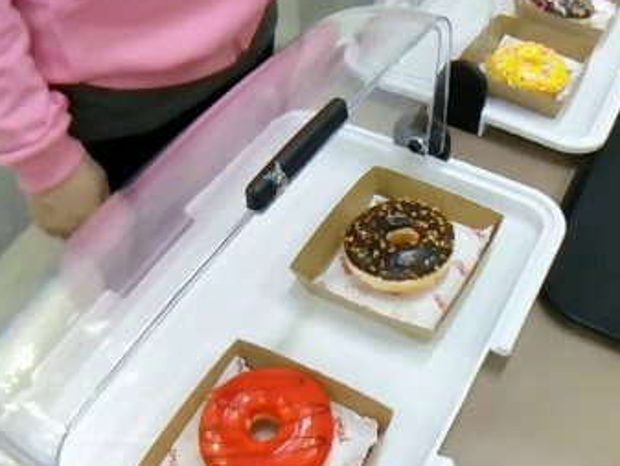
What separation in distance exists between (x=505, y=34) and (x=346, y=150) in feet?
1.010

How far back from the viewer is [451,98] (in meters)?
0.648

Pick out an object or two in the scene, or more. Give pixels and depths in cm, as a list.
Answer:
- red donut (265, 428): 44.0 cm

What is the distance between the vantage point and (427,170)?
0.613 m

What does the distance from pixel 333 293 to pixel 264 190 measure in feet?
0.619

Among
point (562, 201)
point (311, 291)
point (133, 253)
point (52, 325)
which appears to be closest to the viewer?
point (52, 325)

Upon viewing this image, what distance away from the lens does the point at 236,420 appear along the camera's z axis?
0.431 m

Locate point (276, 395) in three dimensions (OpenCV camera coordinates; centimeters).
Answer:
(-2.4, 10.8, 44.1)

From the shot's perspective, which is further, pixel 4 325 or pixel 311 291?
pixel 311 291

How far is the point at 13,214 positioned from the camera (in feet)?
6.139

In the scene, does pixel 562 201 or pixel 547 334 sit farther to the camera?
pixel 562 201

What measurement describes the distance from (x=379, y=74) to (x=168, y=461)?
0.991 ft

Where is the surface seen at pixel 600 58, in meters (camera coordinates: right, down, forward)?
(0.363, -0.231, 0.778)

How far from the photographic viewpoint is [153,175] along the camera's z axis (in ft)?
1.221

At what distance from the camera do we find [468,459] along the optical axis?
1.453 ft

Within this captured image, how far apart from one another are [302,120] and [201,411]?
0.681 feet

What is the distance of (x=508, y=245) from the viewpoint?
0.563 m

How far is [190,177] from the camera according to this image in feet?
1.200
